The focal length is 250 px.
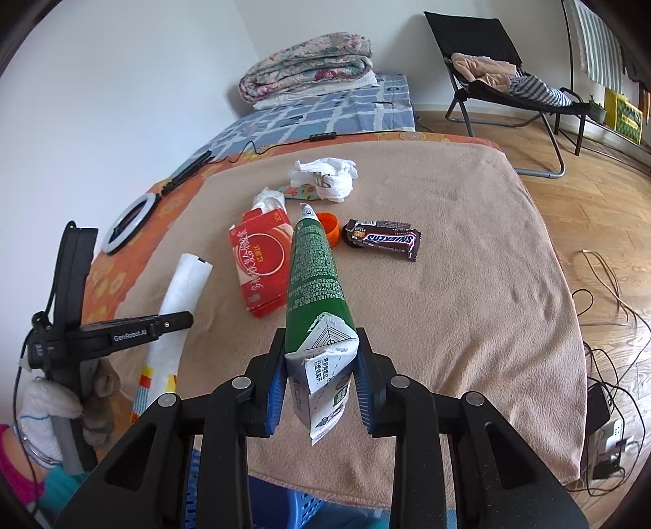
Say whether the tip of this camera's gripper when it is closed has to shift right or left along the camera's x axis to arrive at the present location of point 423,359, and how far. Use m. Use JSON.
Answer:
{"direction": "right", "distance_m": 0.085}

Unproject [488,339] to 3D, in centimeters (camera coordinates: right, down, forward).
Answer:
(14.7, 6.0, 17.8)

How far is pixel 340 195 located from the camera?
32.7 cm

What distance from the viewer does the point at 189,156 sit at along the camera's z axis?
980mm

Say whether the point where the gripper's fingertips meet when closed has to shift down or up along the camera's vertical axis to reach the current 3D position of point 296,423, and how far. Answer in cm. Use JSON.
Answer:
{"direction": "down", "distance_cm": 9.2}

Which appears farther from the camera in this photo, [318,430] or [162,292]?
[162,292]

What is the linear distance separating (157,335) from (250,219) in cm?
19.4

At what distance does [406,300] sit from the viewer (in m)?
0.227

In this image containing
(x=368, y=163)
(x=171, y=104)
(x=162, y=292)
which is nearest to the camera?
(x=162, y=292)

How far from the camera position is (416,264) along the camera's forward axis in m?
0.250

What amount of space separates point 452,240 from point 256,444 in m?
0.290

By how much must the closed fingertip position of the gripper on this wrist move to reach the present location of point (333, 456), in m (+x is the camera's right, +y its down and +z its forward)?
(0.009, 0.110, 0.029)

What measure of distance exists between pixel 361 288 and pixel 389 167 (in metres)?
0.232

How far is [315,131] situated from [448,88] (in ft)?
4.066

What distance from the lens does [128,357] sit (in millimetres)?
272

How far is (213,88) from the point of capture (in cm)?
100.9

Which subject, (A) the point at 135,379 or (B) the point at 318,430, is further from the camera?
(A) the point at 135,379

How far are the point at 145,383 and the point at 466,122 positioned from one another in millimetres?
1288

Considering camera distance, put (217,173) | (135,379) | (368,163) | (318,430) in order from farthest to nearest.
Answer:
(217,173)
(368,163)
(135,379)
(318,430)

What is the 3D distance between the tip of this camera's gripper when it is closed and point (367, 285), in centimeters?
13.0

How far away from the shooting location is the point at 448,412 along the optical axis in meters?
0.064

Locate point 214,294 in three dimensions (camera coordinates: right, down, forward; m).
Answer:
(-0.135, 0.030, 0.296)

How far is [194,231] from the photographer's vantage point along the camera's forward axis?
41.0cm

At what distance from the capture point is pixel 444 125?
3.727ft

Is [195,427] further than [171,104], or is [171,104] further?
[171,104]

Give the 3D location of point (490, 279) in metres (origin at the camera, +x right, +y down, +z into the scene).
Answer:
(0.174, 0.009, 0.215)

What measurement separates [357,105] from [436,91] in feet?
3.199
